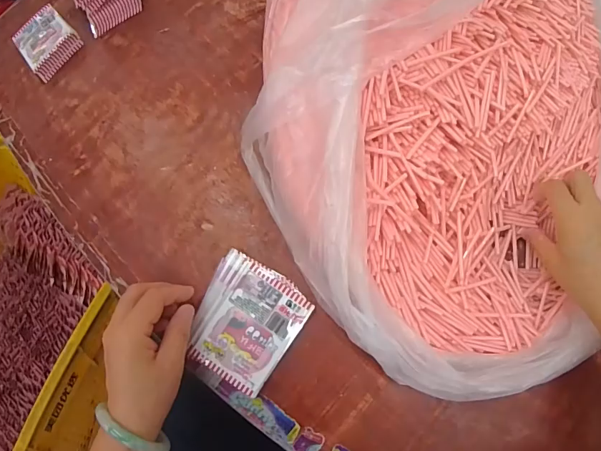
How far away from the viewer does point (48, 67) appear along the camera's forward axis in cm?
46.6

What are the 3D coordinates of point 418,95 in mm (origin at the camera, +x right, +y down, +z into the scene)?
(101, -115, 365)

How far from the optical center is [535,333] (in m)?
0.361

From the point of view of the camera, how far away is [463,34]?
14.23 inches

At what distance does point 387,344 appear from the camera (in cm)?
33.9

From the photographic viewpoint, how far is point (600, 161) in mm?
376

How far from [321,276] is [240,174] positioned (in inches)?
5.80

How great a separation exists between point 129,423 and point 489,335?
0.325 m

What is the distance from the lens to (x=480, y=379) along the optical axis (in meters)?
0.325

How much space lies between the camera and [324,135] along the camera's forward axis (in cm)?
34.5

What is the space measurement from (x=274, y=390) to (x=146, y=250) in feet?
0.598

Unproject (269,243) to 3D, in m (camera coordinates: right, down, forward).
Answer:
(-0.030, 0.017, 0.418)

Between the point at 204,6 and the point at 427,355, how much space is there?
464 millimetres

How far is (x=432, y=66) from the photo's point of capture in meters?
0.362

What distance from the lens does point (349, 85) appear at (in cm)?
33.1

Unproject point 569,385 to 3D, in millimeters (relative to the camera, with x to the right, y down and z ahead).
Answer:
(269, 170, 368)
